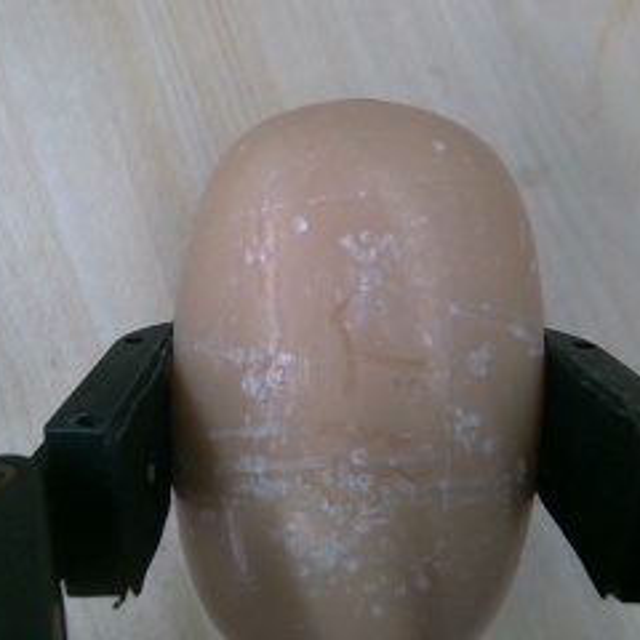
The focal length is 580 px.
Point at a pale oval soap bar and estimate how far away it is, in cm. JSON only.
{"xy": [358, 369], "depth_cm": 6.8}
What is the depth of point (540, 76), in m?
0.137
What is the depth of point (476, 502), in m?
0.071
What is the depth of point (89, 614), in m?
0.123
